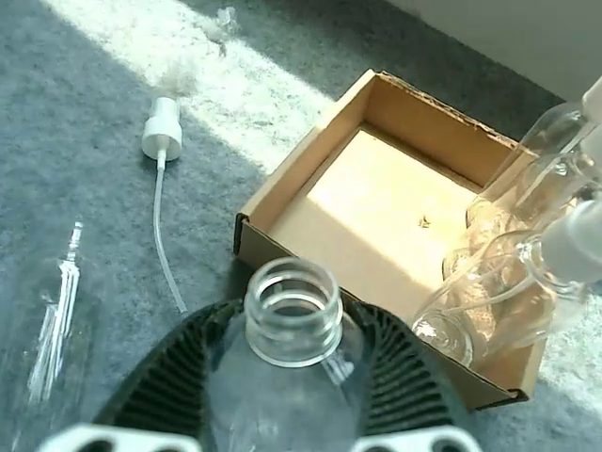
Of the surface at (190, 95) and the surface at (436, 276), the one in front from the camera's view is the surface at (436, 276).
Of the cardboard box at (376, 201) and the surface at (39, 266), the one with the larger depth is the cardboard box at (376, 201).
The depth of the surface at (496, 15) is 37.2 cm.
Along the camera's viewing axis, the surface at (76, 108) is 27.2 cm out.
